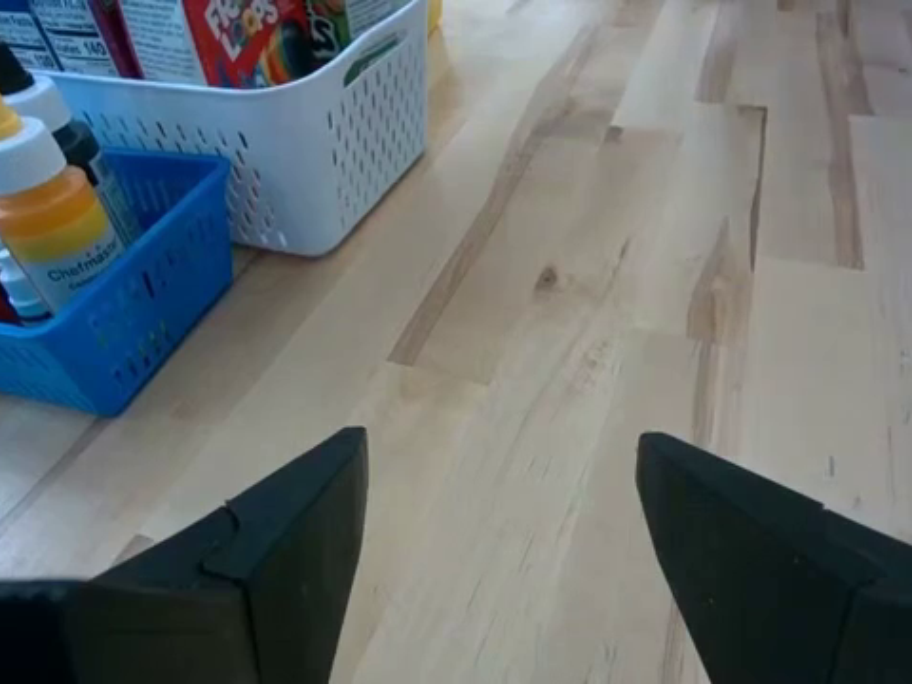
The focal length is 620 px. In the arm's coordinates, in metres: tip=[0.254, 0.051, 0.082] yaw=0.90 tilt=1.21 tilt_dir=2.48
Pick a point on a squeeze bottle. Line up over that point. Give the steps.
Squeeze bottle: pixel (38, 206)
Where the gripper would land: (500, 655)
Error right in the image ~ -0.145 m
Error up in the image ~ 0.112 m
Image right, in the arm's axes = (cos(yaw), sin(yaw)) = (cos(0.90), sin(0.90)) = (0.622, 0.783)
Image up, in the arm's axes = (-sin(yaw), cos(yaw)) = (-0.783, 0.622)
Move = error right * image right + error up * image up = -0.145 * (0.622, 0.783) + 0.112 * (-0.783, 0.622) = (-0.178, -0.044) m
New position = tip + move = (0.254, 0.051) + (-0.178, -0.044) = (0.076, 0.007) m
Length of the move = sqrt((-0.178)**2 + (-0.044)**2) = 0.183 m
Lined up before the move (within 0.02 m)? 0.183 >= 0.02, so no
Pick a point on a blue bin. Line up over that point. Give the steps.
Blue bin: pixel (76, 361)
Where the gripper would land: (500, 655)
Error right in the image ~ -0.137 m
Error up in the image ~ 0.083 m
Image right, in the arm's axes = (cos(yaw), sin(yaw)) = (cos(0.90), sin(0.90)) = (0.622, 0.783)
Image up, in the arm's axes = (-sin(yaw), cos(yaw)) = (-0.783, 0.622)
Move = error right * image right + error up * image up = -0.137 * (0.622, 0.783) + 0.083 * (-0.783, 0.622) = (-0.150, -0.056) m
New position = tip + move = (0.254, 0.051) + (-0.150, -0.056) = (0.104, -0.005) m
Length of the move = sqrt((-0.150)**2 + (-0.056)**2) = 0.160 m
Lined up before the move (within 0.02 m)? 0.160 >= 0.02, so no
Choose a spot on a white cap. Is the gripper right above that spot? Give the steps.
White cap: pixel (10, 164)
Where the gripper would land: (500, 655)
Error right in the image ~ -0.147 m
Error up in the image ~ 0.113 m
Image right, in the arm's axes = (cos(yaw), sin(yaw)) = (cos(0.90), sin(0.90)) = (0.622, 0.783)
Image up, in the arm's axes = (-sin(yaw), cos(yaw)) = (-0.783, 0.622)
Move = error right * image right + error up * image up = -0.147 * (0.622, 0.783) + 0.113 * (-0.783, 0.622) = (-0.180, -0.045) m
New position = tip + move = (0.254, 0.051) + (-0.180, -0.045) = (0.074, 0.006) m
Length of the move = sqrt((-0.180)**2 + (-0.045)**2) = 0.186 m
Lined up (within 0.02 m)? 0.186 >= 0.02, so no
